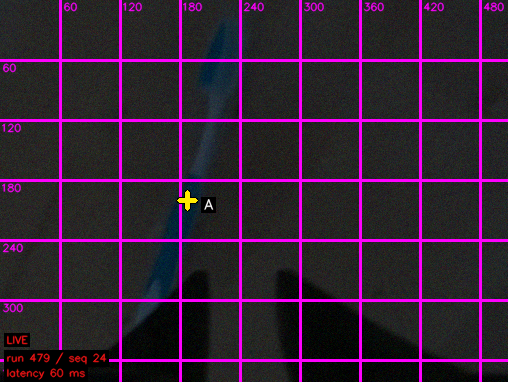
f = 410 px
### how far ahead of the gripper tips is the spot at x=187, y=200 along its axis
82 millimetres

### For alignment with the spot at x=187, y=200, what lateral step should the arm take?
17 millimetres left

